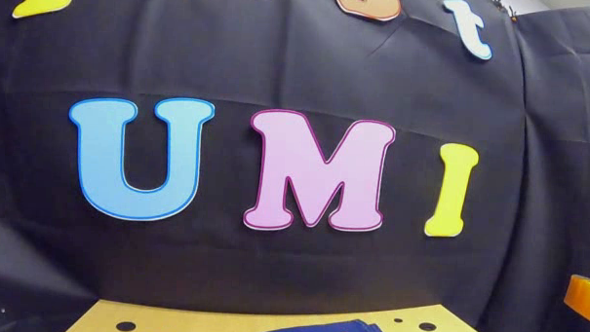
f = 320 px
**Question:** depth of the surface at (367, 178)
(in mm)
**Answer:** It's 810 mm away.

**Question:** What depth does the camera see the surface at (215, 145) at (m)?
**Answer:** Looks like 0.727 m.

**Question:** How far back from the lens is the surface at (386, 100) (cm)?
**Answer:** About 82.2 cm from the camera.

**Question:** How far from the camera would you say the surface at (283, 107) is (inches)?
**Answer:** Its depth is about 29.8 in.

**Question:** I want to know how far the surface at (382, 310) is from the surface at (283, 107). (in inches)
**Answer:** Somewhere around 30.2 in.

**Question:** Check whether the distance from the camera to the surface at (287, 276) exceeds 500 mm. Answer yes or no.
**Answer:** Yes

